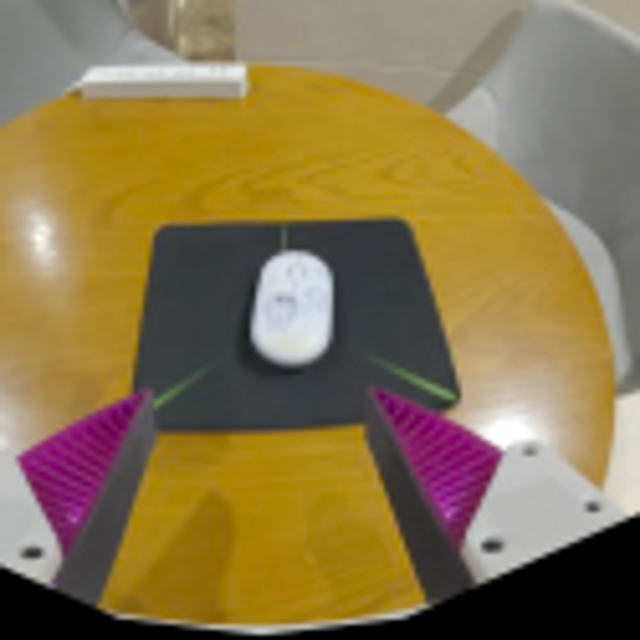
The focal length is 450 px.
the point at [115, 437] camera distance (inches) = 4.8
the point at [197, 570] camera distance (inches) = 10.1
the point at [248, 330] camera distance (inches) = 13.9
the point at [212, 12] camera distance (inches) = 96.4
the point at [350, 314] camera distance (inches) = 14.6
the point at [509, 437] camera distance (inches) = 12.9
